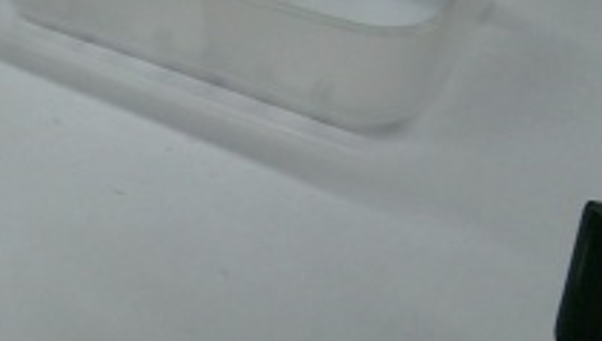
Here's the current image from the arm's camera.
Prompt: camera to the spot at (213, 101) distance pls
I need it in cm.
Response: 25.9 centimetres.

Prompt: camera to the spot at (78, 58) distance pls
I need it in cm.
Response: 27.7 centimetres.

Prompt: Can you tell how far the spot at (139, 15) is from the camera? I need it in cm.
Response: 25.6 centimetres.

